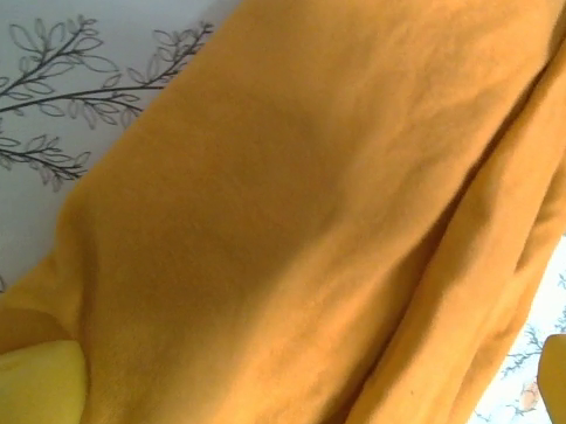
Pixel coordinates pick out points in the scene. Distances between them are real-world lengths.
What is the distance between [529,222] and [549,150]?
0.027 metres

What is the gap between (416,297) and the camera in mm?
137

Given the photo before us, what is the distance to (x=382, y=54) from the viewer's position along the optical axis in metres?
0.122

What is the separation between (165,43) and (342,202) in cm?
5.8

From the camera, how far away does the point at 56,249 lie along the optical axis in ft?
0.319

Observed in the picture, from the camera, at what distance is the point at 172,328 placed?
0.103 meters

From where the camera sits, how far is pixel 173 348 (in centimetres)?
10.3

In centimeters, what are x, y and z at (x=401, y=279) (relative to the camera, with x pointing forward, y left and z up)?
(13.6, -3.6, -2.0)

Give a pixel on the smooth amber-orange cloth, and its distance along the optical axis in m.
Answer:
(299, 168), 0.115 m

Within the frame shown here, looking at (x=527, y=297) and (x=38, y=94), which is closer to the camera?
(x=38, y=94)

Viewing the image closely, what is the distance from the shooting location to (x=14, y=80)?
0.296 ft

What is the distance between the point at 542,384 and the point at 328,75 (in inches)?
3.37

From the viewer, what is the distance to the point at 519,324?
16.9 centimetres

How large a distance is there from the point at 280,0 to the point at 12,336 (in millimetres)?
93

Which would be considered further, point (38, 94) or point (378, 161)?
point (378, 161)

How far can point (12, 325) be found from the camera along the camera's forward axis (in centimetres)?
9.3

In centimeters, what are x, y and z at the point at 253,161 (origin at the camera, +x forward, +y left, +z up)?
(11.0, 0.7, 1.2)

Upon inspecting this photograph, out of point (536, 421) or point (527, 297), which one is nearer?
point (527, 297)
